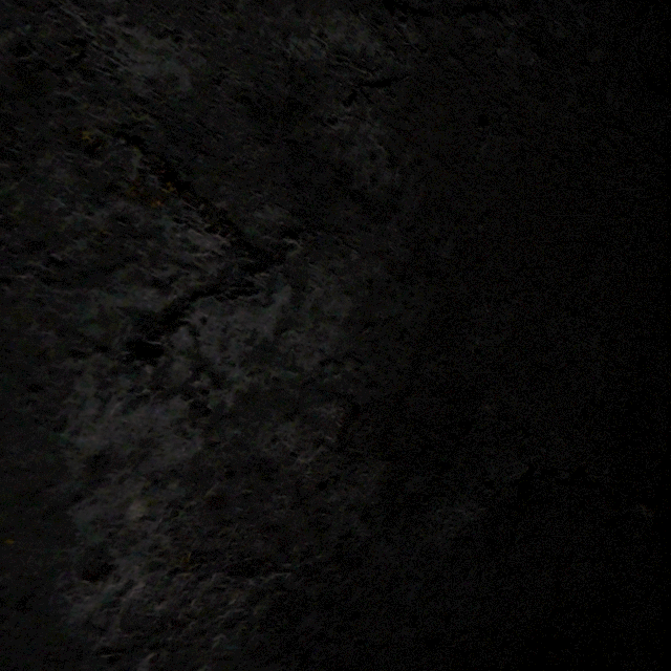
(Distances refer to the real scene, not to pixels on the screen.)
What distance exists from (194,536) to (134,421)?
354 millimetres

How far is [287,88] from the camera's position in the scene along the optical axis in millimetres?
1078

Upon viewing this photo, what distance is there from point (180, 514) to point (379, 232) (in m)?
1.06

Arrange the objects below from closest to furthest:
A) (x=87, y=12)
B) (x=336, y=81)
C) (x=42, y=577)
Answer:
(x=42, y=577), (x=87, y=12), (x=336, y=81)

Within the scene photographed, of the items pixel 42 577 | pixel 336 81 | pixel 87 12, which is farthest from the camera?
pixel 336 81

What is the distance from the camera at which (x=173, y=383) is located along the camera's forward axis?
3.01 feet

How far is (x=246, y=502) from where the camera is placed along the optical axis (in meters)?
0.97

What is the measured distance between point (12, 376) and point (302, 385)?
71 cm

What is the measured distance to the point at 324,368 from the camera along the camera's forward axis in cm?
108

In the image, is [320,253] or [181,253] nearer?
[181,253]

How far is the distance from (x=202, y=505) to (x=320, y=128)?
1.22m

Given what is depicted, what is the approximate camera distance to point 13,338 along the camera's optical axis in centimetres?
80

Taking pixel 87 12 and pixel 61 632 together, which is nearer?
pixel 61 632

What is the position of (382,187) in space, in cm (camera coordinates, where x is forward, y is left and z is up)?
(119, -17, 53)

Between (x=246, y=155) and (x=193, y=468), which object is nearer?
(x=193, y=468)

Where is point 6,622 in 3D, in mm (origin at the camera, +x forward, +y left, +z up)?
(768, 752, -656)

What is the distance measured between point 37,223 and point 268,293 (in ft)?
1.92

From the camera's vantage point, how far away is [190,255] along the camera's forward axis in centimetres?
95

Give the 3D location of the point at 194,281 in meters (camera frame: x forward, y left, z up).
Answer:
(0.95, 0.40, 0.15)

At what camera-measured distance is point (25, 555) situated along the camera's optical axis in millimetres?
786

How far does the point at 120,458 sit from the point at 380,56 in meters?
1.55

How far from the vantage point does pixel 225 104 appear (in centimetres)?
100

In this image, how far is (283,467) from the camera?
3.33ft
